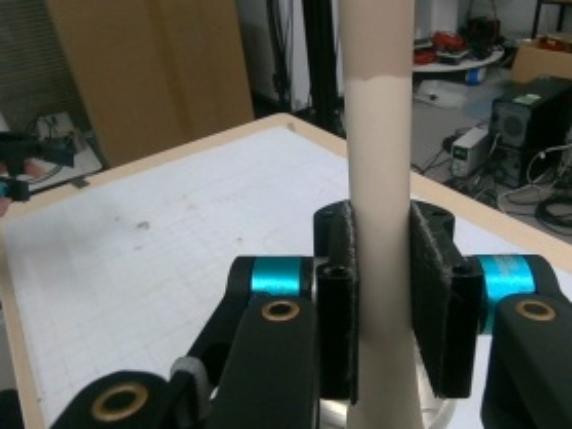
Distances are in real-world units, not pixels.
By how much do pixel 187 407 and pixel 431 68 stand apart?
2.954 metres

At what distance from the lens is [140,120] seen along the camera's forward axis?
217.0cm

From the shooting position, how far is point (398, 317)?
0.102 metres

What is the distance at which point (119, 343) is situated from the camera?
47.6 cm

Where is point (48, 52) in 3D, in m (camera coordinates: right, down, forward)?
(-1.258, -0.864, 2.531)

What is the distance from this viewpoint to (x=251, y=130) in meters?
0.925

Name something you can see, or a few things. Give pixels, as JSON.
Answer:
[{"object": "handle", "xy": [376, 132]}]

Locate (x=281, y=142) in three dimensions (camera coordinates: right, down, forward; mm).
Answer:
(-5, -135, 851)

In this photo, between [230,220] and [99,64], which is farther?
[99,64]

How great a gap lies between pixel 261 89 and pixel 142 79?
0.775 m

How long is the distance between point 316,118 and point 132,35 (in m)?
0.885

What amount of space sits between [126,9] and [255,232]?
1677mm

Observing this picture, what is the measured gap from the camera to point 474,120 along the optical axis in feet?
7.697

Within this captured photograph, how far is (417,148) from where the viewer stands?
2194 mm

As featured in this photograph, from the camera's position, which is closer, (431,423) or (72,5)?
(431,423)

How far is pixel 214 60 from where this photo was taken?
7.145ft

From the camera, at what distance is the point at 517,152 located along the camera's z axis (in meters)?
1.656

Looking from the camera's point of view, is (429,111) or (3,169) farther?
(429,111)
